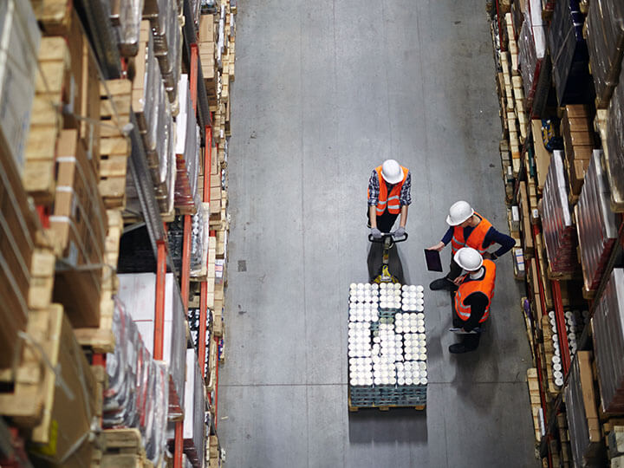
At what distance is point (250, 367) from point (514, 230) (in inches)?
168

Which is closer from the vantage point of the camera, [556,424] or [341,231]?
[556,424]

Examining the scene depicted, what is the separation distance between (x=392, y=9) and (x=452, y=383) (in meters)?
6.96

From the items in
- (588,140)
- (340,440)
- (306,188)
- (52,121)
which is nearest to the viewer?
(52,121)

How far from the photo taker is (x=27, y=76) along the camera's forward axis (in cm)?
337

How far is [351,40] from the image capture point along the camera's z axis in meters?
13.1

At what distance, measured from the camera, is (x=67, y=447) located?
3734 mm

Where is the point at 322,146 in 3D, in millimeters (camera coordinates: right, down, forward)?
(172, -1385, 11969)

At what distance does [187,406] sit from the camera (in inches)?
293

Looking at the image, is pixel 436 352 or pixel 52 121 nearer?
pixel 52 121

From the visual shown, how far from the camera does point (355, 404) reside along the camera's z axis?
9648 millimetres

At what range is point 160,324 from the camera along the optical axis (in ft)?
21.6

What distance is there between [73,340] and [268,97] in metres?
9.04

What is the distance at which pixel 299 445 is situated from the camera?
974 centimetres

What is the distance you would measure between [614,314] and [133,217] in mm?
4304

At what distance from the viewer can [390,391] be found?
943 centimetres

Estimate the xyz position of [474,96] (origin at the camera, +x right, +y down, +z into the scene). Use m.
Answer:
(2.70, -2.28, 12.48)

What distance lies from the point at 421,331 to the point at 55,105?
687 cm

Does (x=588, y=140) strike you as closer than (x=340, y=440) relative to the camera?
Yes

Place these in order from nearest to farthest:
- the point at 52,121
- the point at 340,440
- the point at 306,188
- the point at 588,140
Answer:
the point at 52,121 < the point at 588,140 < the point at 340,440 < the point at 306,188

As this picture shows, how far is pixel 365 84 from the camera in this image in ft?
41.2

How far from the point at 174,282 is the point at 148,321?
46 cm

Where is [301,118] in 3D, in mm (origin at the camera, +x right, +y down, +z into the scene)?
(-176, -1882, 12242)
